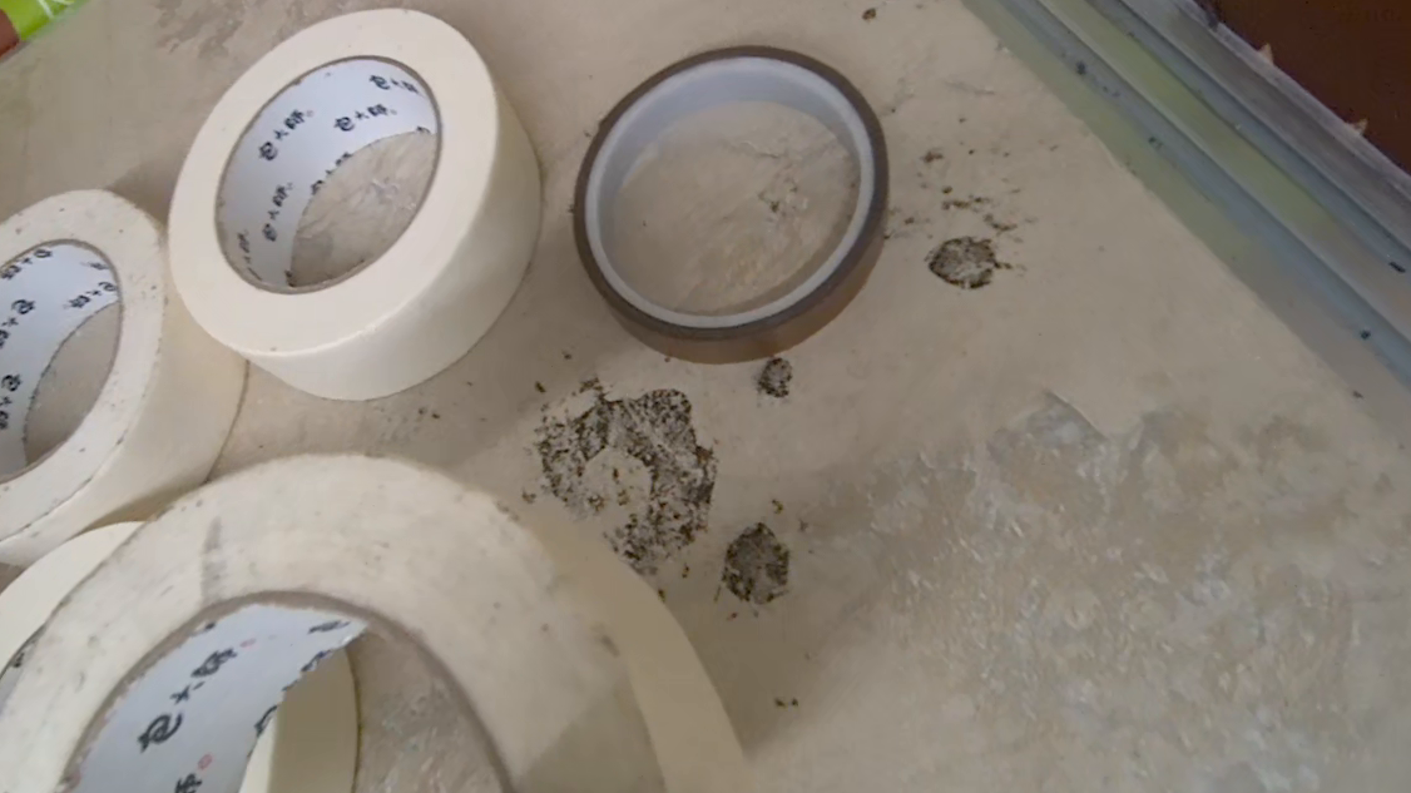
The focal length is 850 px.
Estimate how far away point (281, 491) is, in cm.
12.0
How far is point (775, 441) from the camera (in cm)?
23.0
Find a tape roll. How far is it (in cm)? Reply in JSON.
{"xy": [380, 74], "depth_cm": 28.1}
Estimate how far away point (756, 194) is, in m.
0.257
